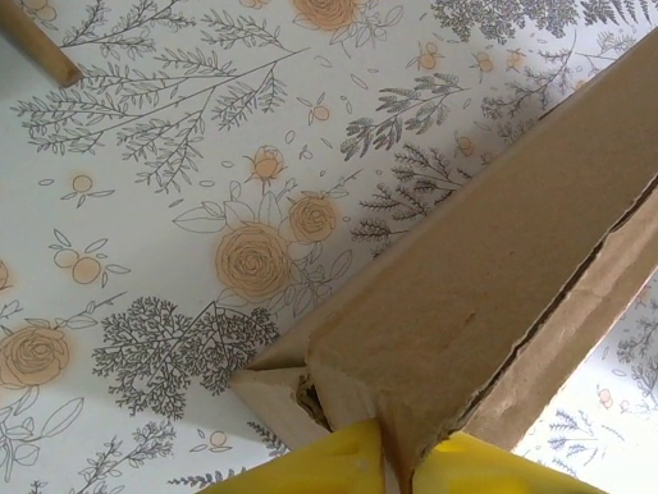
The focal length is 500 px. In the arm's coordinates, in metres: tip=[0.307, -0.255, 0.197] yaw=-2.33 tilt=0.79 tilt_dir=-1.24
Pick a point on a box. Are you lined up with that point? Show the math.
Box: pixel (466, 325)
Going straight down, the gripper lands at: (251, 405)
Offset right in the picture ≈ 0.010 m
Offset up in the picture ≈ 0.022 m
Picture right, in the arm's axes = (cos(yaw), sin(yaw)) = (cos(-2.33), sin(-2.33)) = (-0.688, -0.725)
Picture up, in the arm's axes = (-sin(yaw), cos(yaw)) = (0.725, -0.688)
Move = offset right * picture right + offset up * picture up = 0.010 * (-0.688, -0.725) + 0.022 * (0.725, -0.688) = (0.009, -0.022) m
Goal = tip + move = (0.307, -0.255) + (0.009, -0.022) = (0.316, -0.277) m
Distance to move = sqrt(0.009^2 + (-0.022)^2) = 0.024 m
Lined up (within 0.02 m)? 0.024 >= 0.02, so no
